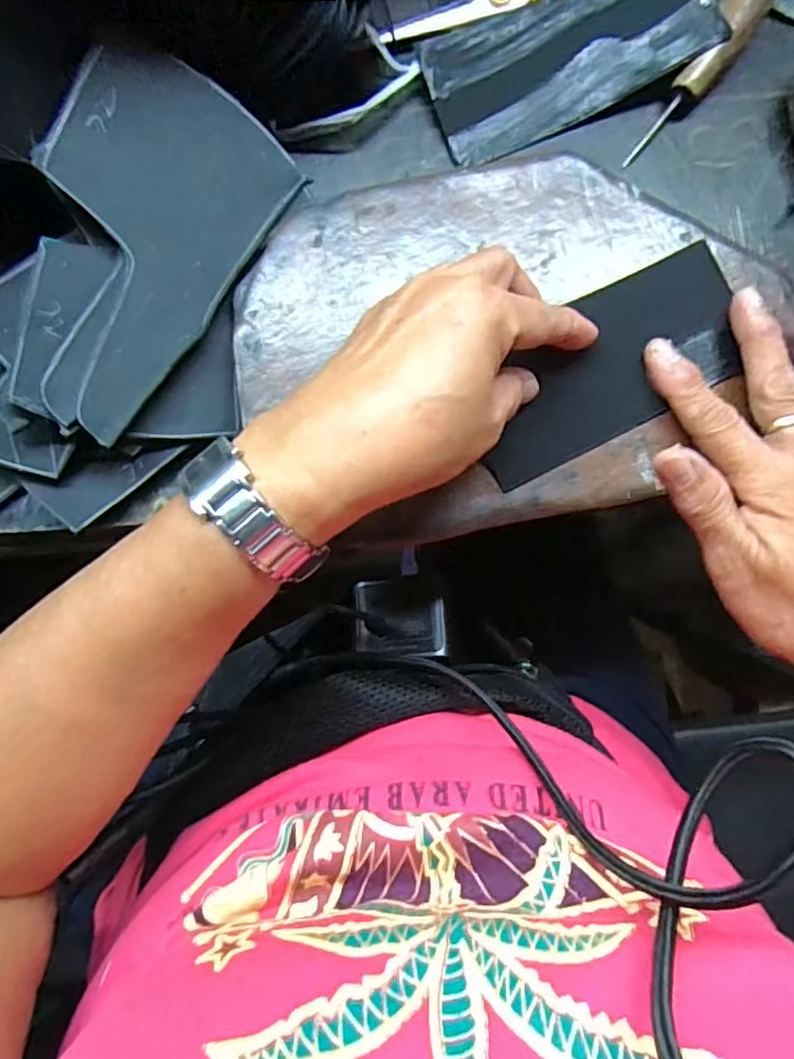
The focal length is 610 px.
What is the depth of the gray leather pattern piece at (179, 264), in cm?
26.4
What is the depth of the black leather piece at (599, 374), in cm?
28.8
